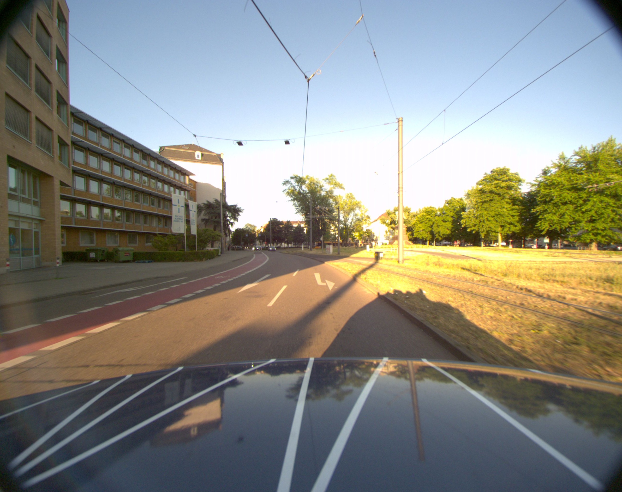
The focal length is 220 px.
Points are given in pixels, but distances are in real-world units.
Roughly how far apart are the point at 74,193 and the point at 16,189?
9.68 metres

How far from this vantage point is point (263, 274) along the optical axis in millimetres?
13645

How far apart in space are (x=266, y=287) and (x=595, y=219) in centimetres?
4906

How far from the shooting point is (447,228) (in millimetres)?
64375

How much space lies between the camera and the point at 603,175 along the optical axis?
2964 cm

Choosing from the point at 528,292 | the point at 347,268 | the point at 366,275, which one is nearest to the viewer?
the point at 528,292

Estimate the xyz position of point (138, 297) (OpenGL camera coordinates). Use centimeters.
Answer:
(-641, -180, -808)

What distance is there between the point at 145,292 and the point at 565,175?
52.5 metres

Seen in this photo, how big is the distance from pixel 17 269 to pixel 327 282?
64.6 ft

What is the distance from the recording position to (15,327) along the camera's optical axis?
5159 mm

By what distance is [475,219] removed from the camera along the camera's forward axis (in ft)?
152

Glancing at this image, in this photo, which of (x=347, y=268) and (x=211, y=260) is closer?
(x=347, y=268)

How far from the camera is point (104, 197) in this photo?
89.0ft

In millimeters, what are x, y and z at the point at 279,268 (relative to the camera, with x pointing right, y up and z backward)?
(-2510, -1533, -16538)

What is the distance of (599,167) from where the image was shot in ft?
95.3

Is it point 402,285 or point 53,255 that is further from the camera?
point 53,255

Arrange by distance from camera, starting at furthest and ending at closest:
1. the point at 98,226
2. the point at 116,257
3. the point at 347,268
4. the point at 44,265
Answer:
1. the point at 98,226
2. the point at 116,257
3. the point at 44,265
4. the point at 347,268

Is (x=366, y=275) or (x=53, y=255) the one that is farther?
(x=53, y=255)

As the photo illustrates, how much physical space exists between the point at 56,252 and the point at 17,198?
439cm

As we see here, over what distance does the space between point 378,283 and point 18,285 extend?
49.9ft

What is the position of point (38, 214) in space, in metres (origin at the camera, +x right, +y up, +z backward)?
(-19.88, 2.48, -15.87)

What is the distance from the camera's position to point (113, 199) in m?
28.2

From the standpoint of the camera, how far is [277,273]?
1371cm
